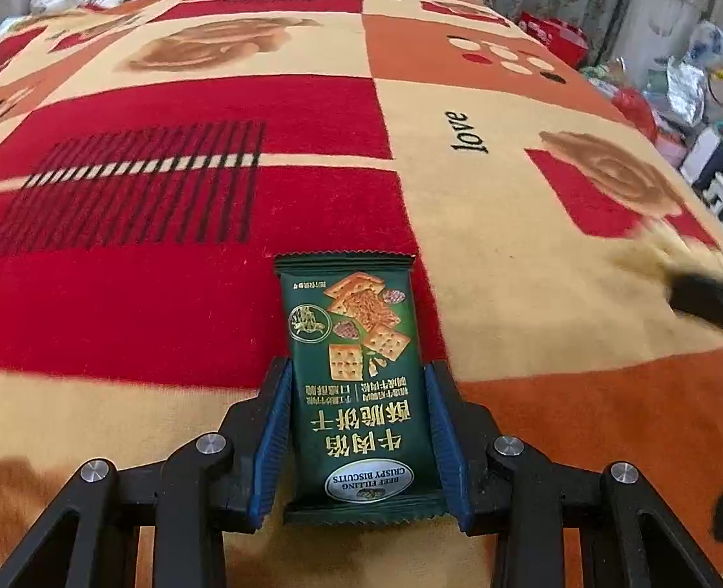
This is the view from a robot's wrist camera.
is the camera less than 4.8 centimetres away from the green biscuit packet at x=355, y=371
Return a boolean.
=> false
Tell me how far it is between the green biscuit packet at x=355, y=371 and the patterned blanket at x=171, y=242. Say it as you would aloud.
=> ten centimetres
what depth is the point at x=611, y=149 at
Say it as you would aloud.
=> twenty-eight centimetres
